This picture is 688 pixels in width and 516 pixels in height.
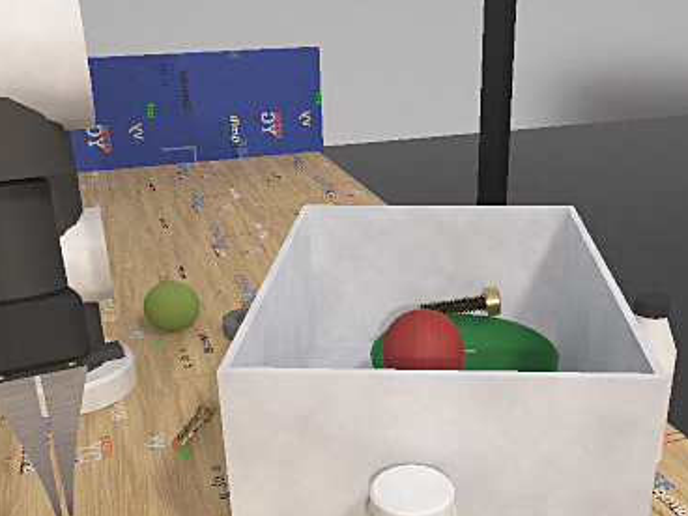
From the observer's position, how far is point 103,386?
32.87 inches

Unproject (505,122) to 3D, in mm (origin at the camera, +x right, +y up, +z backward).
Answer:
(573, 477, -2878)

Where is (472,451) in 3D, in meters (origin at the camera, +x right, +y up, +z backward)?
(0.089, -0.134, -0.551)

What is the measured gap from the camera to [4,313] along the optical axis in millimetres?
407

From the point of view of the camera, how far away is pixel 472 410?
54.0 cm

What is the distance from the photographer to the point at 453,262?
3.021 ft

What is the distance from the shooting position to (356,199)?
1.565 metres

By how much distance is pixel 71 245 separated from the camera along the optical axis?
79.8 centimetres

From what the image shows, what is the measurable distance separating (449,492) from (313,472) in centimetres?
10.4

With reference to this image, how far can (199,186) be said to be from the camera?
1.688 m

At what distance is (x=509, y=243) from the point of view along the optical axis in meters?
0.906

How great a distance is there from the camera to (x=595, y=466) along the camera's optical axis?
0.545 meters

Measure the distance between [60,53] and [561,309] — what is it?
664 millimetres

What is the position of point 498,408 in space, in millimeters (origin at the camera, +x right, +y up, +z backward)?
(104, -101, -538)
